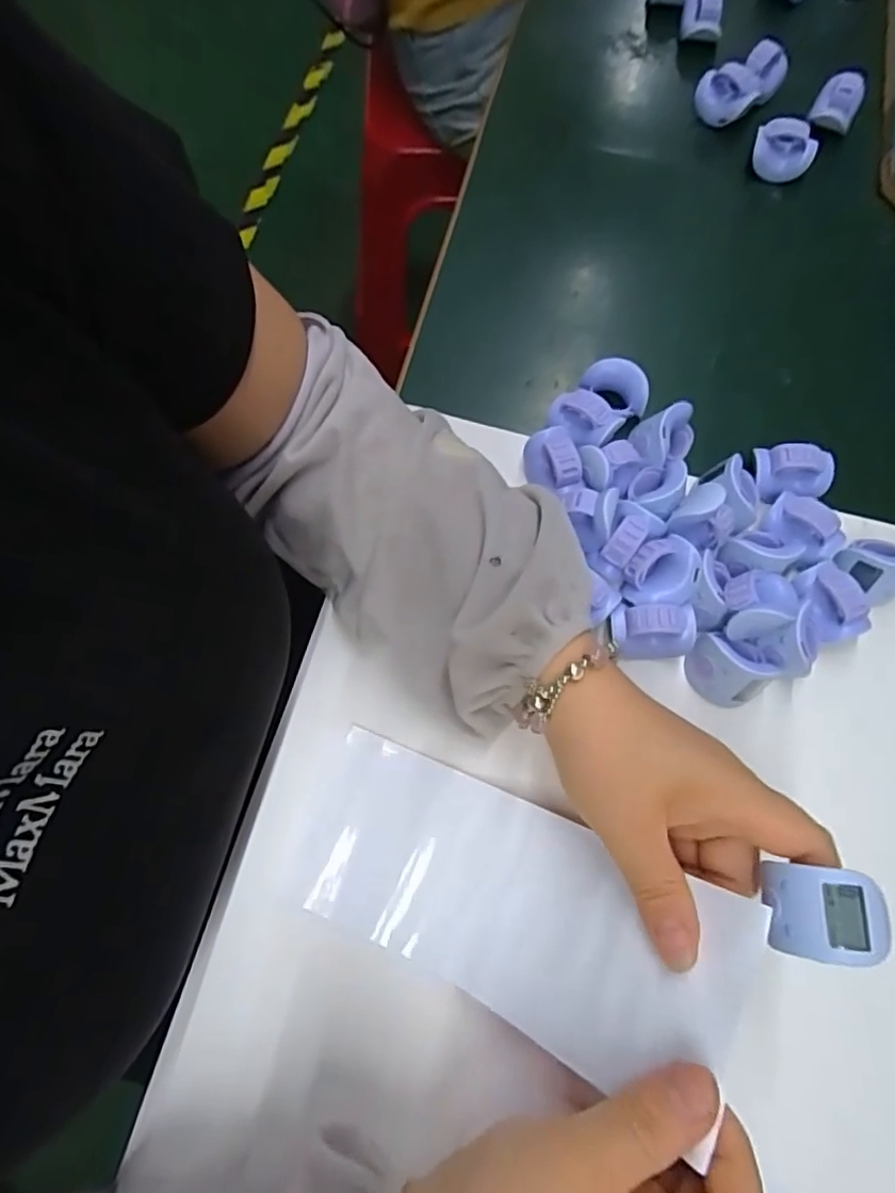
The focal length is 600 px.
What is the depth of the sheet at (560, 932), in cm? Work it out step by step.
Edge pixels: (304, 833), (738, 1025)
True size ≈ 21.9 cm
Apparent size = √((738 - 304)² + (1025 - 833)²) = 475 px
Depth = focal length × true size / apparent size = 600 × 21.9 / 475 = 27.7 cm
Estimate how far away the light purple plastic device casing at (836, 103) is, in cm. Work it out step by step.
Edge pixels: (854, 70), (824, 131)
True size ≈ 4.7 cm
Apparent size = √((854 - 824)² + (131 - 70)²) = 68 px
Depth = focal length × true size / apparent size = 600 × 4.7 / 68 = 41.5 cm
